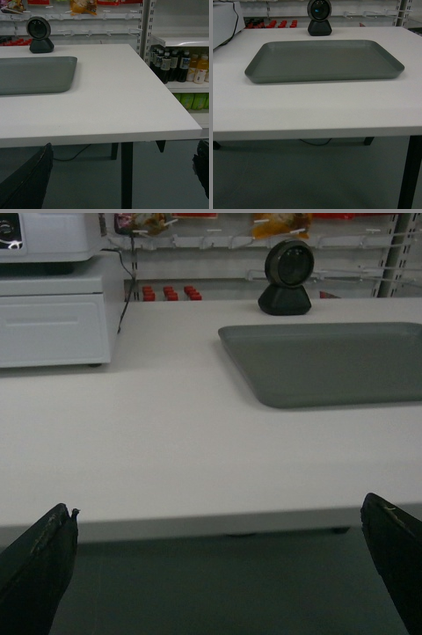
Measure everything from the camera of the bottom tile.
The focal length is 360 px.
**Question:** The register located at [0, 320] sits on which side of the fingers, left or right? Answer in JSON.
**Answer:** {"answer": "left"}

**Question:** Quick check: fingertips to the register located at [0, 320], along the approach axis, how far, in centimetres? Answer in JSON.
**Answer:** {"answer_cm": 34.8}

